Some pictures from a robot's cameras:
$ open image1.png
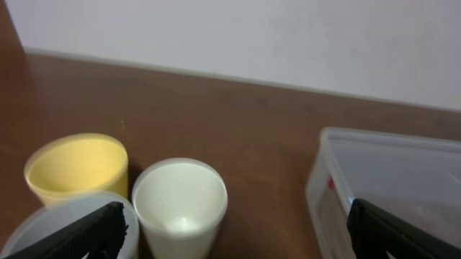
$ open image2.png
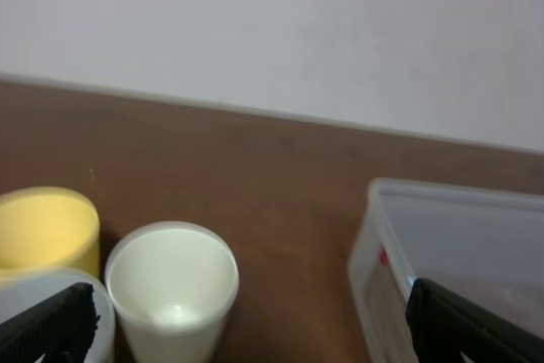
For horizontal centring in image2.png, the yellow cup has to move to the right.
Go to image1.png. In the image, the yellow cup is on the left.
